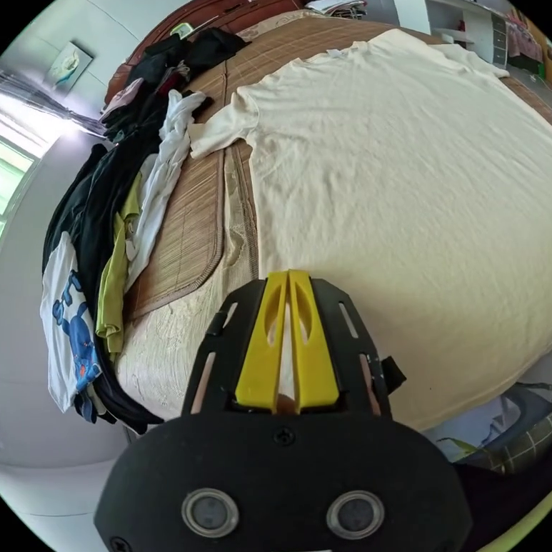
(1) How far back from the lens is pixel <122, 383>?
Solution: 27.2 centimetres
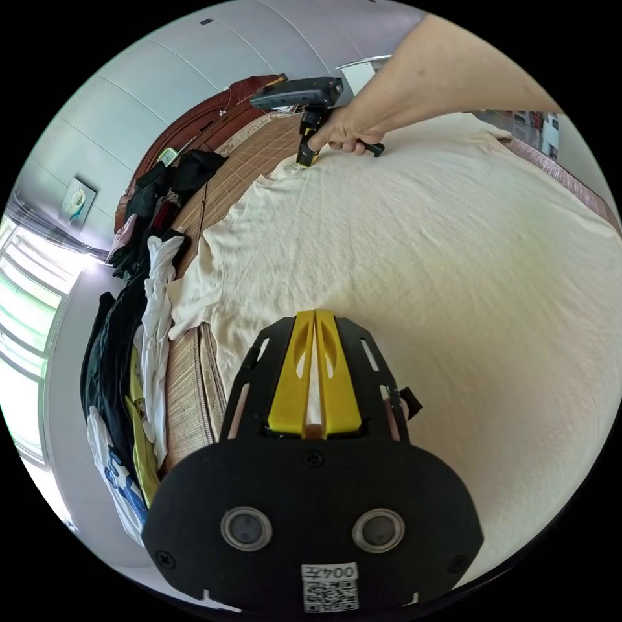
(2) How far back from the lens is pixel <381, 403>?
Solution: 6.7 centimetres
